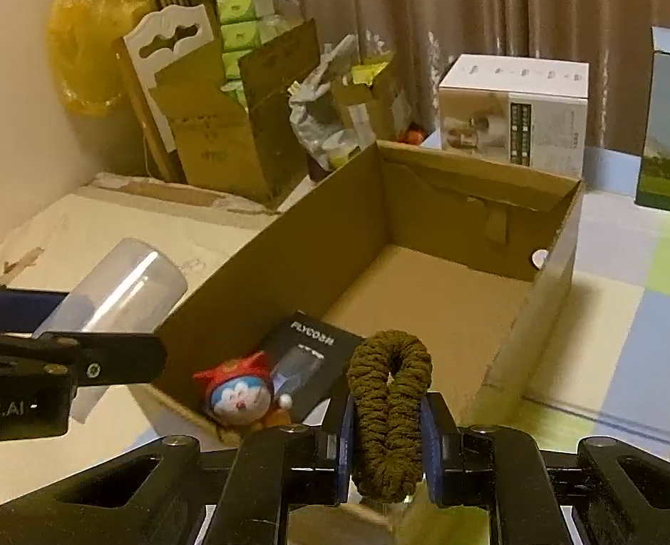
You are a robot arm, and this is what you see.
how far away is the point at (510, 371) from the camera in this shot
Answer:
32.6 centimetres.
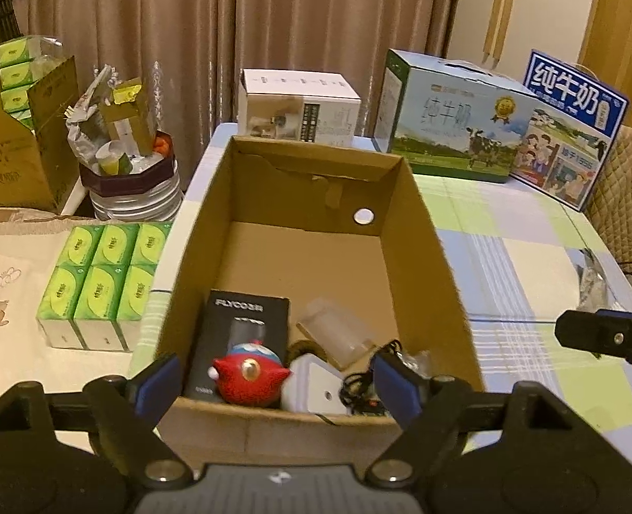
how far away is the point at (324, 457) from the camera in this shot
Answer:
23.2 centimetres.
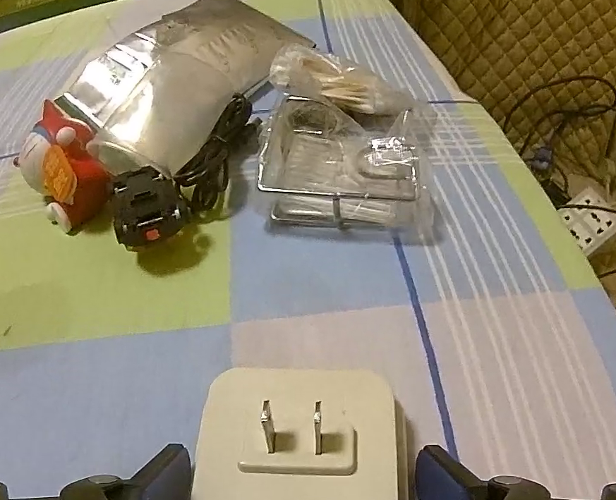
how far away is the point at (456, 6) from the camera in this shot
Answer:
64.9 centimetres.
